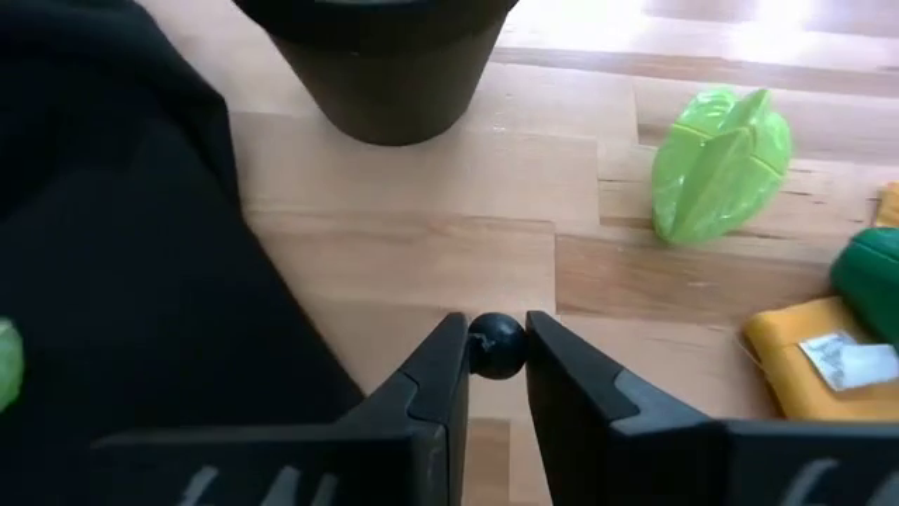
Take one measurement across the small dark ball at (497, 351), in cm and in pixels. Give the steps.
Real size ≈ 1.5 cm
Endpoints: (497, 312), (497, 380)
Size in pixels = 380 - 312 = 68 px
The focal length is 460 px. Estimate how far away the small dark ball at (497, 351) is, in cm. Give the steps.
Depth = focal length · real size / size in pixels = 460 · 1.5 / 68 = 10.1 cm
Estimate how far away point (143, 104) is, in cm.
19.7
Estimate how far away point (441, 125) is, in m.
0.22
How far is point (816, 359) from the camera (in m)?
0.18
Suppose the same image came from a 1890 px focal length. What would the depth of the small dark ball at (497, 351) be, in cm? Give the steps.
Depth = focal length · real size / size in pixels = 1890 · 1.5 / 68 = 41.7 cm
